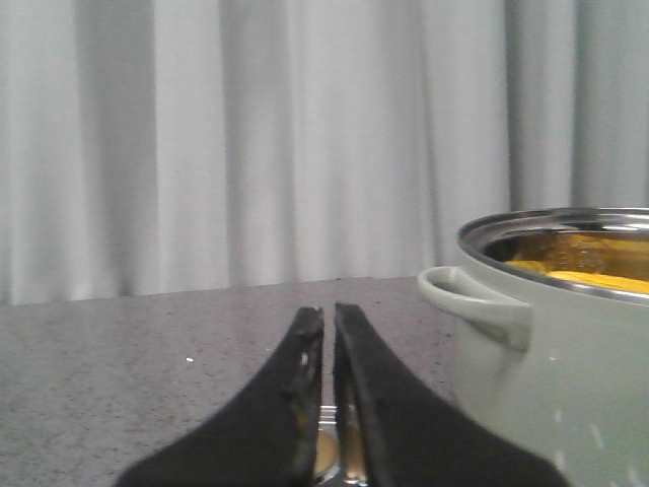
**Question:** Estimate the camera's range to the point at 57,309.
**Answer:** 62.6 cm

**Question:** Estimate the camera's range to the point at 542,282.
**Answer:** 24.9 cm

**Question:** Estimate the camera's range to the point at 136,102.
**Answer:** 64.1 cm

